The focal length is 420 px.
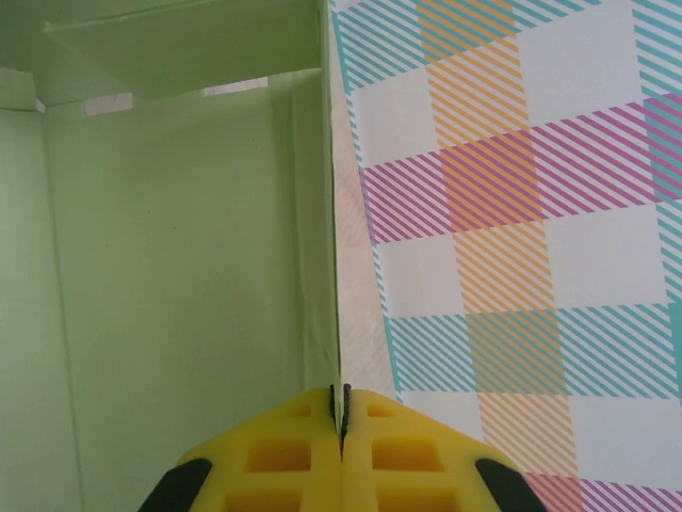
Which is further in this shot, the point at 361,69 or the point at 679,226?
the point at 361,69

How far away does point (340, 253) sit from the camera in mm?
387

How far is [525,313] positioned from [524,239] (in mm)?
74

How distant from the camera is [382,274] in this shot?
48.4cm

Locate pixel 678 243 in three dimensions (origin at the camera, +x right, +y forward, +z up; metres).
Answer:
(0.290, 0.352, 0.012)

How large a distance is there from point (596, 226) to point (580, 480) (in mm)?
256

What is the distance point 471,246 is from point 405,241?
71 millimetres

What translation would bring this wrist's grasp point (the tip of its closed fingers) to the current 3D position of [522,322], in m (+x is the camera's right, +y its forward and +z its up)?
(0.187, 0.328, -0.031)

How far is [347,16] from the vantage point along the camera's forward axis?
17.95 inches

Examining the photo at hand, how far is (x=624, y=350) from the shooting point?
1.253 feet

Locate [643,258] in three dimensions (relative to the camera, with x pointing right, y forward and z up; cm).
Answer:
(27.0, 36.5, -0.1)

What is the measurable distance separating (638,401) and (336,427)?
1.411ft

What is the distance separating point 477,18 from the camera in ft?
1.30

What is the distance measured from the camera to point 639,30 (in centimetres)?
34.2

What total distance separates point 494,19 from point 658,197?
0.22 m

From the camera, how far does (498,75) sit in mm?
396

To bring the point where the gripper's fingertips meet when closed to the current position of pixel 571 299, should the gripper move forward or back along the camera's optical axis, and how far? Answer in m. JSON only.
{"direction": "forward", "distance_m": 0.304}

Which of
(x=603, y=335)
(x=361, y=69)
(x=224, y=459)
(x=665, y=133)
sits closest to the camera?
(x=224, y=459)

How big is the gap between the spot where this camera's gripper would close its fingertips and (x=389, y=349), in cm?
41.2

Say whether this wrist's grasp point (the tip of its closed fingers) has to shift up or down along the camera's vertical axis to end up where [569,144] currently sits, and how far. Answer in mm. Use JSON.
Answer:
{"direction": "up", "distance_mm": 138}

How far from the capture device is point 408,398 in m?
0.49

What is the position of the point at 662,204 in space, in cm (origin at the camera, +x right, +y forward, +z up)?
(27.8, 35.3, 4.5)

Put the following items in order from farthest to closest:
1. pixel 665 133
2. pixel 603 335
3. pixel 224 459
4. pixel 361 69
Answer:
pixel 361 69
pixel 603 335
pixel 665 133
pixel 224 459

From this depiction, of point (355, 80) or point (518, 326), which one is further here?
point (355, 80)

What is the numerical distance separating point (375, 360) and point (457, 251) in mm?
142

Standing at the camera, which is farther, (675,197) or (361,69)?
(361,69)

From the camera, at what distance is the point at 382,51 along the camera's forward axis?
445mm
